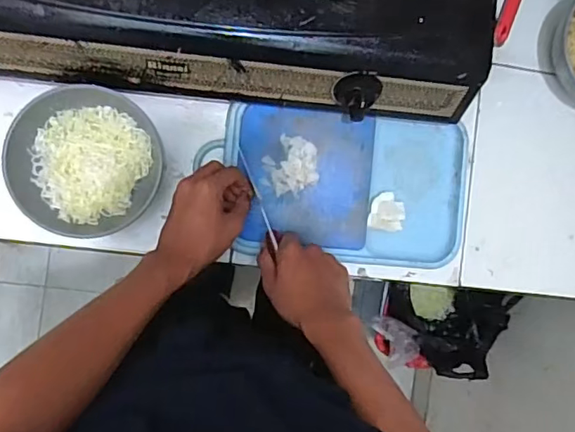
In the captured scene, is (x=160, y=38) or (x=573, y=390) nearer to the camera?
(x=160, y=38)

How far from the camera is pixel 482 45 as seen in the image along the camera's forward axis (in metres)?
0.58

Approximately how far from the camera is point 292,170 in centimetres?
65.2

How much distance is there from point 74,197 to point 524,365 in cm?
85.2

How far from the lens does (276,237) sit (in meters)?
0.62

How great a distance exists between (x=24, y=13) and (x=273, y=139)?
0.29 metres

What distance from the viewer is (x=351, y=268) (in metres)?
0.69

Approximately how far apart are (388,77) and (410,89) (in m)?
0.03

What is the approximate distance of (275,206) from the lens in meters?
0.65

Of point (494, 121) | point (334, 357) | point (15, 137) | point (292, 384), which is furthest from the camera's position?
point (494, 121)

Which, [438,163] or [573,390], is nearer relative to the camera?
[438,163]

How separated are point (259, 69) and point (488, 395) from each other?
86.8cm

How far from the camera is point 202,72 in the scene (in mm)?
585

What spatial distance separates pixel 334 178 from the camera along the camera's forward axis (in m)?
0.66

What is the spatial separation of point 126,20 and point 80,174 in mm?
175

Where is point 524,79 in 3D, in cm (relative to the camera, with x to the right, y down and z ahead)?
(31.3, -18.0, 71.7)

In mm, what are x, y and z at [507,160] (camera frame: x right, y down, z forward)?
(291, -73, 715)

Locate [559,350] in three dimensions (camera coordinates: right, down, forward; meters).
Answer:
(0.465, 0.228, 0.925)

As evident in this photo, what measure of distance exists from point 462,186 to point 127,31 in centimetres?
43.3

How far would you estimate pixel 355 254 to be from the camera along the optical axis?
67.0 cm

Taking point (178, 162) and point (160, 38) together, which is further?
point (178, 162)

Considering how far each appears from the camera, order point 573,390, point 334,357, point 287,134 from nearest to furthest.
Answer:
point 334,357, point 287,134, point 573,390

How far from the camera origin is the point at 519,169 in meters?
0.72
